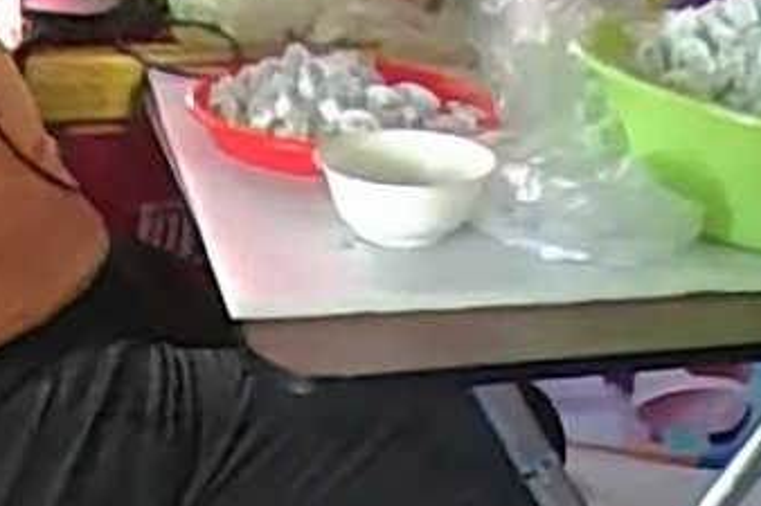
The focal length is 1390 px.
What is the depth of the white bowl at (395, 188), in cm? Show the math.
Endpoints: (316, 159), (496, 159)
Actual size ~ 11.9 cm
Size in the image = 496 - 316 = 180 px
Distance = focal length * actual size / size in the image = 1390 * 11.9 / 180 = 91.9 cm
